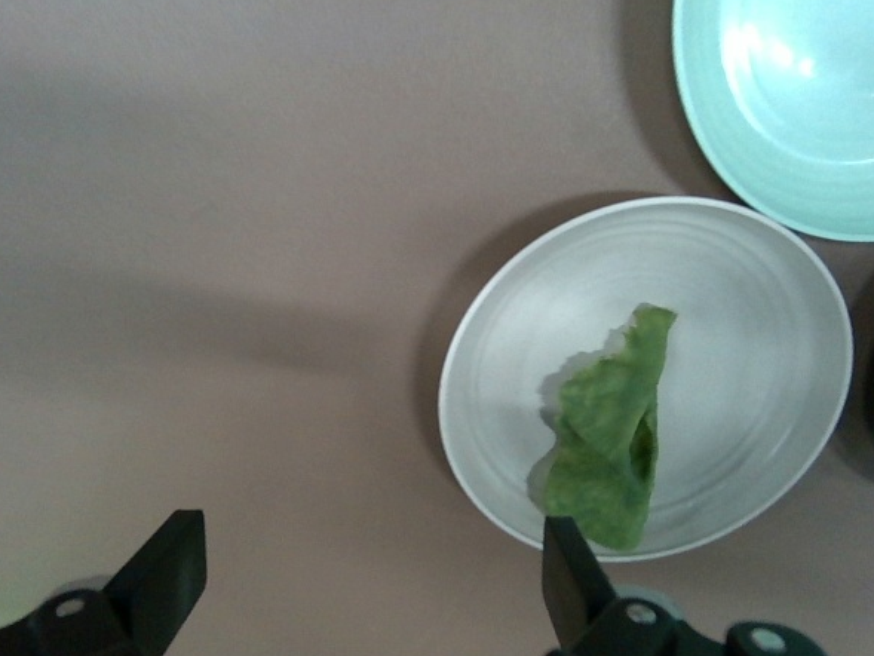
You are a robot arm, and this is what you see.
Which way is the beige plate at x=512, y=365 from the hand, and how far along each of the hand's axes (cm)? Move the gripper 6 centimetres to the right, 3 centimetres up and 13 centimetres forward.
How far in the gripper's pointing direction does the lettuce at x=609, y=444 lie beyond the fingertips (cm)? It's 11 centimetres.
Relative to my fingertips, how far to the side is the lettuce at x=609, y=444 (cm)? Around 10 centimetres to the right.
